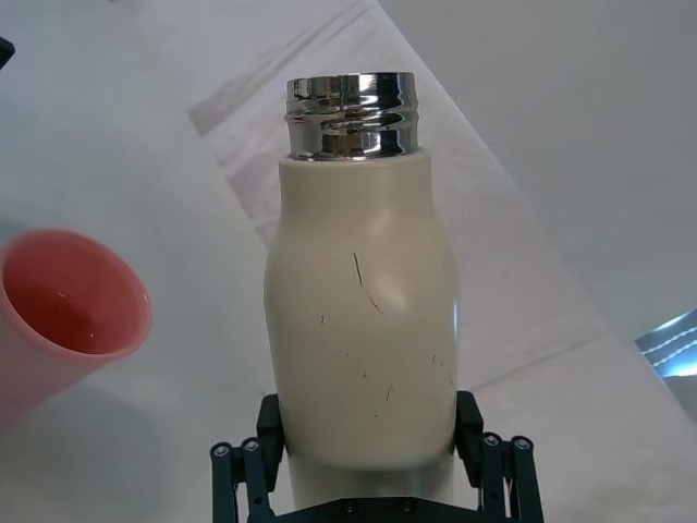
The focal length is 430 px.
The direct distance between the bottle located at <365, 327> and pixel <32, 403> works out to 16.7 centimetres.
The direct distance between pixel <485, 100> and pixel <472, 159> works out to 28.7 centimetres.
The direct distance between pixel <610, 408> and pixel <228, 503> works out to 49.9 centimetres.
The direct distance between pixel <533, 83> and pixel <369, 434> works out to 76.6 centimetres.
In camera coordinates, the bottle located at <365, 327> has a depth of 12.5 centimetres.
